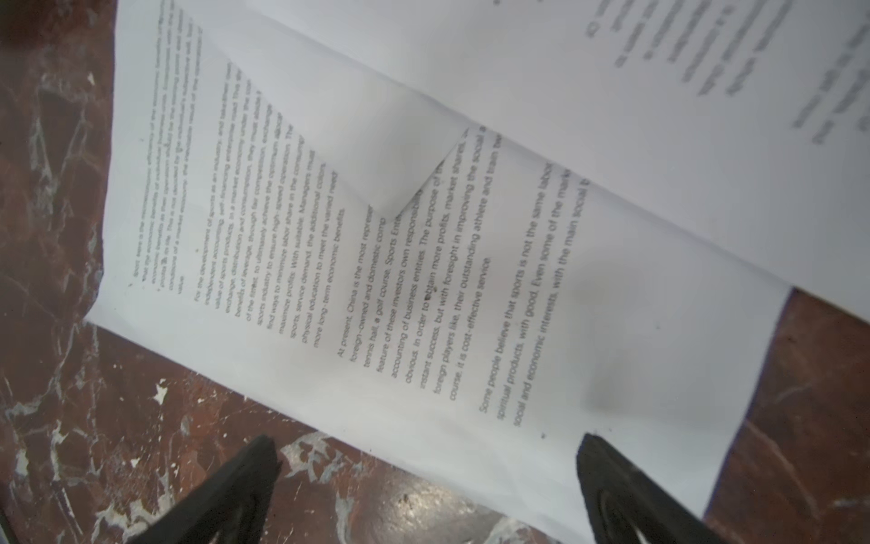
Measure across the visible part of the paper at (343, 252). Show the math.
True size: about 29.8 cm
Edge pixels: (112, 147), (734, 431)
Apparent size = sqrt((734 - 112)^2 + (431 - 147)^2) = 684 px
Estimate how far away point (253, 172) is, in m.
0.141
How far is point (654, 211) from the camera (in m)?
0.100
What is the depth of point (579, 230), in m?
0.107
